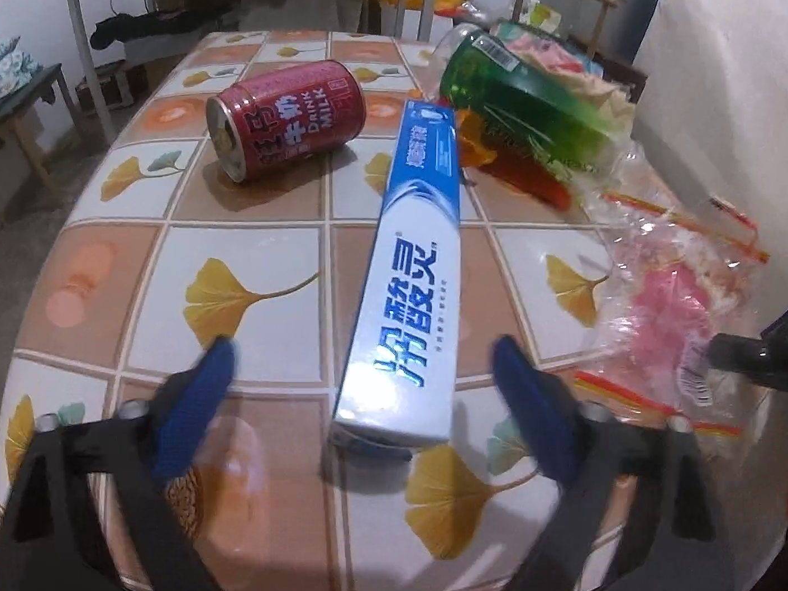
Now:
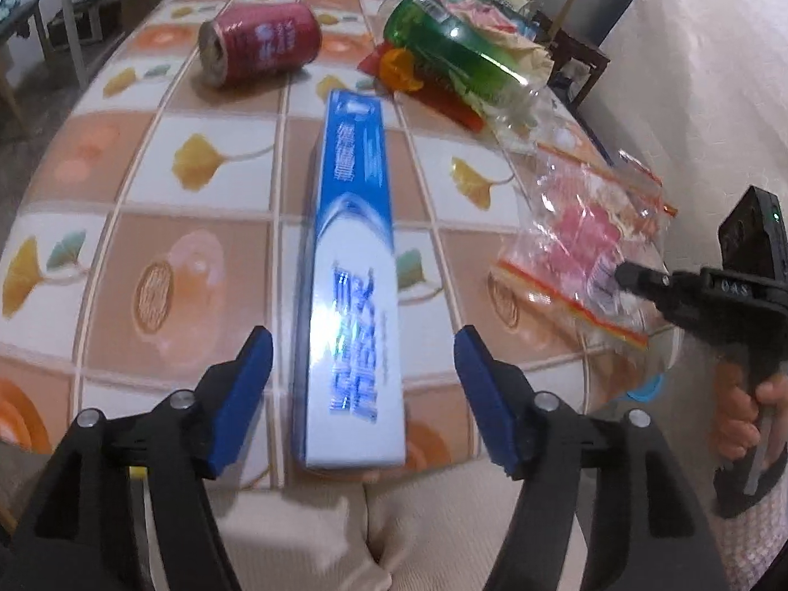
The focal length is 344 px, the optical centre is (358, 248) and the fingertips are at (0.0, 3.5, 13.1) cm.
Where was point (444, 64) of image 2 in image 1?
[521, 126]
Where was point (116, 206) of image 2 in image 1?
[117, 371]
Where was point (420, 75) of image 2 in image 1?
[489, 142]
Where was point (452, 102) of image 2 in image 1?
[531, 173]
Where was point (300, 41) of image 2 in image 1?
[337, 114]
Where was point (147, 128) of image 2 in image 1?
[151, 248]
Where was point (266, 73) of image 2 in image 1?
[298, 160]
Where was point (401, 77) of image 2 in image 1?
[473, 150]
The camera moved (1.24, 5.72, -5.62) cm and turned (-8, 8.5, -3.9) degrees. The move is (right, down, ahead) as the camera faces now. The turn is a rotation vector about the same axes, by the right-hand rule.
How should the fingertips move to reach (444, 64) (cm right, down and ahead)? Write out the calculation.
Same point in image 1: (521, 126)
Lens distortion: too large to triangulate
Estimated depth: about 27.4 cm
Right of the camera: about 7.8 cm
Down from the camera: about -16.8 cm
From the fingertips = (right, down, depth) - fingertips = (7.8, -16.8, 27.4) - (0.0, 3.5, 13.1) = (7.8, -20.3, 14.3) cm
If I closed now, would that point be between the fingertips? no
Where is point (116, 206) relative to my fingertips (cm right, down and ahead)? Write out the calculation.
Same point in image 1: (117, 371)
Lens distortion: too large to triangulate
Estimated depth: about 16.9 cm
Right of the camera: about -14.6 cm
Down from the camera: about -2.5 cm
From the fingertips = (right, down, depth) - fingertips = (-14.6, -2.5, 16.9) - (0.0, 3.5, 13.1) = (-14.6, -6.0, 3.8) cm
If I closed now, would that point be between the fingertips? no
